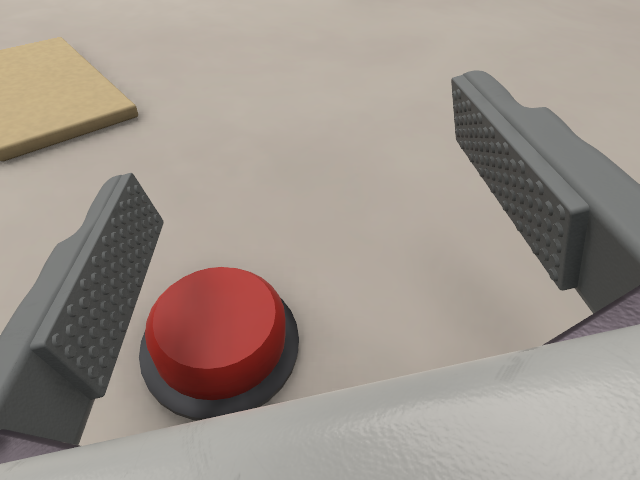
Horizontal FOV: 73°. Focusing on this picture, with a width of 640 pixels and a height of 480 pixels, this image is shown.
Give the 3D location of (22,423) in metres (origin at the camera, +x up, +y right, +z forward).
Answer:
(-0.035, -0.057, 0.083)

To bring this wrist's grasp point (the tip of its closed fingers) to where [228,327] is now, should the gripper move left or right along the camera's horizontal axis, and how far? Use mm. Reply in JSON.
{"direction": "left", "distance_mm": 27}

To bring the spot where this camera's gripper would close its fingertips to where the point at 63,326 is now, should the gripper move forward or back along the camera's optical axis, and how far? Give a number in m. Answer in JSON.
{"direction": "back", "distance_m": 0.048}

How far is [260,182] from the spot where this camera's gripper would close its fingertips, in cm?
12.8

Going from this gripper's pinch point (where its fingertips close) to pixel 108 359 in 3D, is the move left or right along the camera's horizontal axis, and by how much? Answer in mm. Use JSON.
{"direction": "left", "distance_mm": 44}

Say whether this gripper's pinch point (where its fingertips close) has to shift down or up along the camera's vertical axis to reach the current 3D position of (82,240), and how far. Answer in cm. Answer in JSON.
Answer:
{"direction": "down", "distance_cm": 2.8}

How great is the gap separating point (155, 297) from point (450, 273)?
148mm

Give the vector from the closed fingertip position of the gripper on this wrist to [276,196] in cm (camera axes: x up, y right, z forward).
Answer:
(-0.2, -1.8, 11.7)

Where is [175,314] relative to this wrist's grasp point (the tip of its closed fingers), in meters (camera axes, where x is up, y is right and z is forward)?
(-0.057, -0.049, 0.029)

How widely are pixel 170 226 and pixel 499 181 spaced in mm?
181

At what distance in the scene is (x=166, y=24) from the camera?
1.390ft

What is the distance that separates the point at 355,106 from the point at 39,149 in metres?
0.221

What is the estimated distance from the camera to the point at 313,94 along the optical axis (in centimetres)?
34.7

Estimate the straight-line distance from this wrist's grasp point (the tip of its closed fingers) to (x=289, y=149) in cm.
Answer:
15.5

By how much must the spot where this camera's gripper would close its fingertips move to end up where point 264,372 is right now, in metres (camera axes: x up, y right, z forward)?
(-0.080, -0.014, 0.028)

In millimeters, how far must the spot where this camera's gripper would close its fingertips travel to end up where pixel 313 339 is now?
89

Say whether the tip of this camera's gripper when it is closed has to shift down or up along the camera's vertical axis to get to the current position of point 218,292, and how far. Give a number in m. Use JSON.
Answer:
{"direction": "down", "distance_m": 0.050}

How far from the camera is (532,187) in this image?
90 millimetres

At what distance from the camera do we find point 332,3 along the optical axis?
49.1 centimetres

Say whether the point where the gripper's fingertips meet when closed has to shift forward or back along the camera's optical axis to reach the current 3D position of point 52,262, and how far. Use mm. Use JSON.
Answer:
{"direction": "back", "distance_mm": 32}
